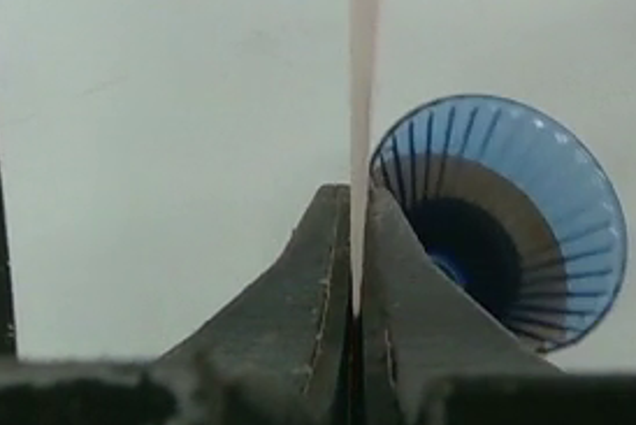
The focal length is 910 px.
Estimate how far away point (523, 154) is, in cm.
34.2
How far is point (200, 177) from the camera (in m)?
0.50
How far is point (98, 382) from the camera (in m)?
0.04
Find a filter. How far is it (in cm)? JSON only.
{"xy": [509, 203], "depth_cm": 35.6}
